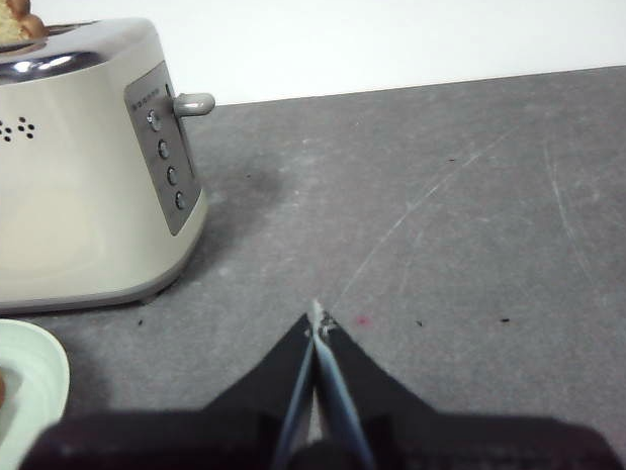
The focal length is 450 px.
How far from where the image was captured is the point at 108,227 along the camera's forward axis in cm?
29.9

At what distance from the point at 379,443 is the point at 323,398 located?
48 mm

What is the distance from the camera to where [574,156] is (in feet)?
1.485

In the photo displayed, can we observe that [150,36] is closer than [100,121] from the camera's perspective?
No

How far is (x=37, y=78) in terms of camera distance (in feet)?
0.812

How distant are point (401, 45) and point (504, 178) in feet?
1.111

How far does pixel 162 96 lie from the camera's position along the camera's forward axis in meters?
0.326

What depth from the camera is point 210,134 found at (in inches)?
25.25

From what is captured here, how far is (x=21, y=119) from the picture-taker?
0.256m

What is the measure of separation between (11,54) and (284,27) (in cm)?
47.8

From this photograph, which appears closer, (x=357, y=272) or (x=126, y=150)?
(x=126, y=150)

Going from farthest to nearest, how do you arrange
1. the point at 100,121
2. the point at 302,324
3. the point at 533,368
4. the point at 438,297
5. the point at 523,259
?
the point at 523,259, the point at 438,297, the point at 100,121, the point at 533,368, the point at 302,324

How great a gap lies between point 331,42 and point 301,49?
0.045 meters

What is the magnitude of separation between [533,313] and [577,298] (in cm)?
3.3

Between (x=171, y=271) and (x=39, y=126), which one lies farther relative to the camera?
(x=171, y=271)

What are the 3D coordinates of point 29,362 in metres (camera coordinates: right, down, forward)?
(-0.181, 0.081, 0.293)

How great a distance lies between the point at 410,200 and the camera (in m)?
0.421

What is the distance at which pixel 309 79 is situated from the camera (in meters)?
0.715

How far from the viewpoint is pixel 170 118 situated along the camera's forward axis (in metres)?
0.337

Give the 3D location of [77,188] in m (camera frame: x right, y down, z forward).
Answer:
(-0.144, -0.028, 0.281)

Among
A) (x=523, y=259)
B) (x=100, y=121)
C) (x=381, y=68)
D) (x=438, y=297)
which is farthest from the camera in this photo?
(x=381, y=68)

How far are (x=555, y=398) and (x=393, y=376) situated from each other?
0.272 ft

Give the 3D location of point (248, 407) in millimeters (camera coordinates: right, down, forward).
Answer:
(-11, 30, 79)
